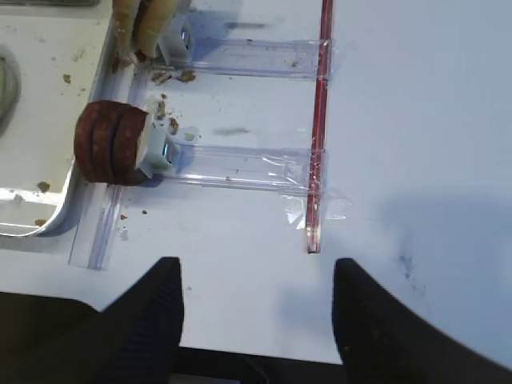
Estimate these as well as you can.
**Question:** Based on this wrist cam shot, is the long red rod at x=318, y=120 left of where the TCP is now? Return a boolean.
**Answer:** False

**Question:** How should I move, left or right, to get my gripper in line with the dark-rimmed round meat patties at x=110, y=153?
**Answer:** Left, no doubt.

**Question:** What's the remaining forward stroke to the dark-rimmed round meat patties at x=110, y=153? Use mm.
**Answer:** The dark-rimmed round meat patties at x=110, y=153 is 161 mm ahead.

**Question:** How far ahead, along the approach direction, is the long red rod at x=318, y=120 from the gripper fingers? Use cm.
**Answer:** It's 22.9 cm.

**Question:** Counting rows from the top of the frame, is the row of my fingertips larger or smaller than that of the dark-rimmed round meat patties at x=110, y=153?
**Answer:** The row number is larger for the fingertips.

